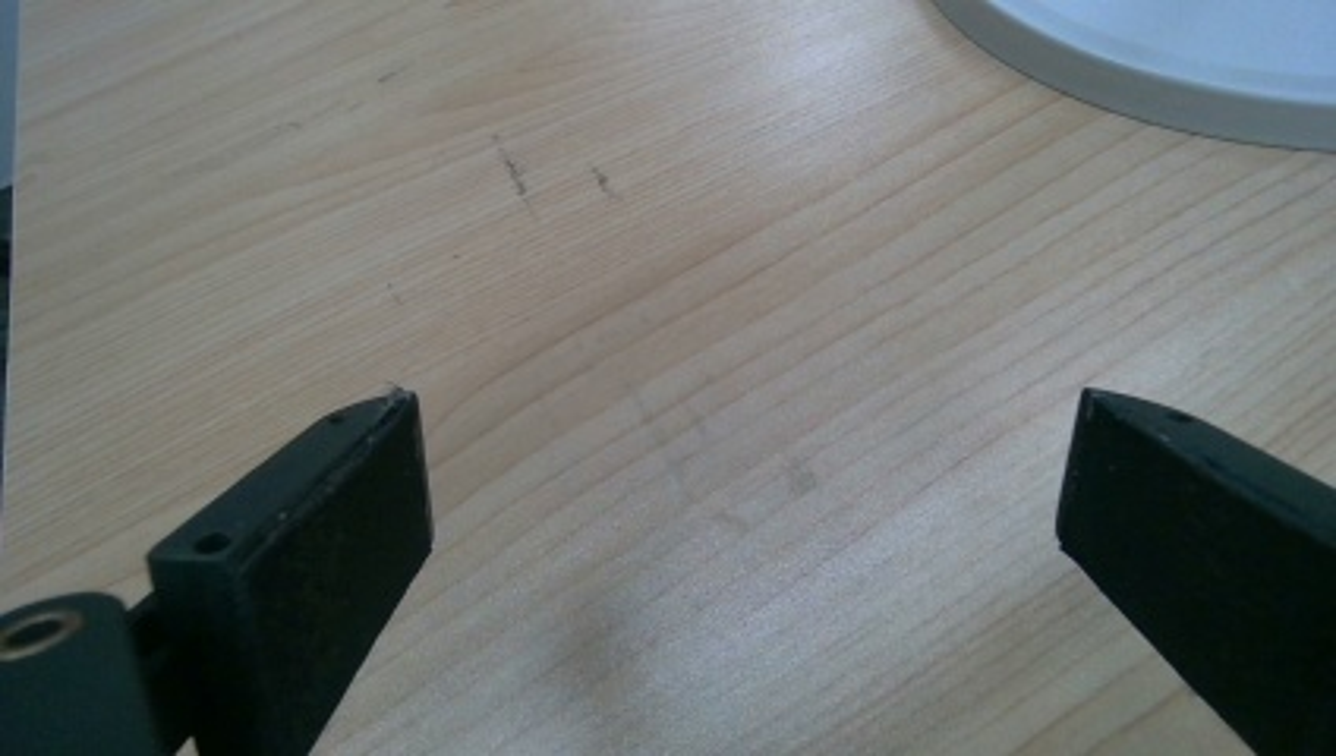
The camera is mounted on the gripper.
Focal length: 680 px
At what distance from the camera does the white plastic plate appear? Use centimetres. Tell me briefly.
I'd say 15.5 cm.
